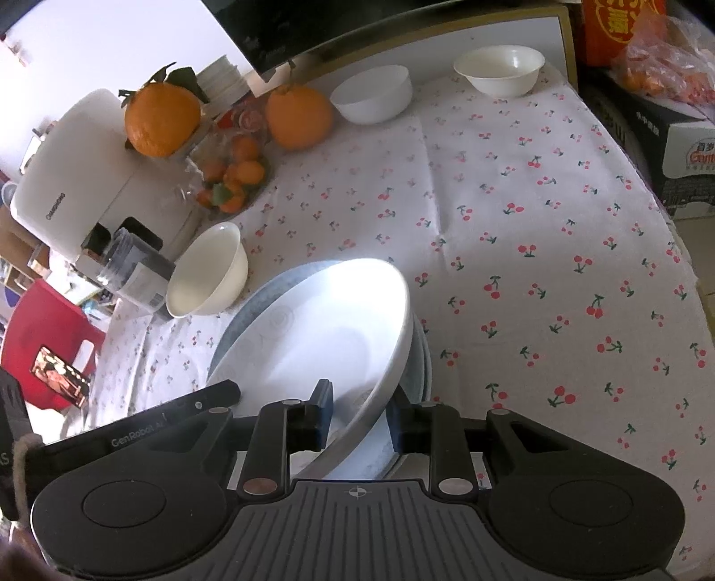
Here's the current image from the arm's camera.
(1) What's the range from the camera to the point at 400,241? Roughly is fine. Tell me briefly.
Solution: The depth is 28 centimetres.
(2) Which one is deeper in the image, the point at 212,107 or the point at 605,111? Tell me briefly.
Solution: Farther: the point at 605,111
(3) From the camera's point of view, is the point at 631,234 or the point at 316,133 farther away? Tell me briefly.
Solution: It would be the point at 316,133.
(4) What's the z-distance of the point at 192,216 from the camera? Roughly is fine. Tell me briefly.
Solution: Depth: 45 centimetres.
(5) Need depth of the point at 347,41 from the camera. Roughly is fine. Tell me briefly.
Solution: Roughly 41 centimetres.
